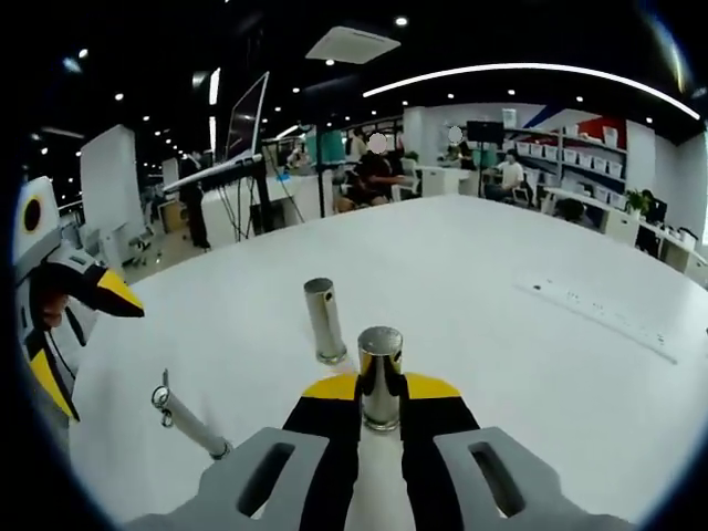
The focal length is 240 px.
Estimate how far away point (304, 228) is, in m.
0.493
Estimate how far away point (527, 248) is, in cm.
36.2
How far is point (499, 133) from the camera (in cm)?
280.9
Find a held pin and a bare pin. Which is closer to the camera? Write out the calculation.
Held pin: at (381, 371), depth ≈ 10.0 cm
Bare pin: at (324, 320), depth ≈ 15.2 cm
Comparison: 10.0 < 15.2
Closer: held pin
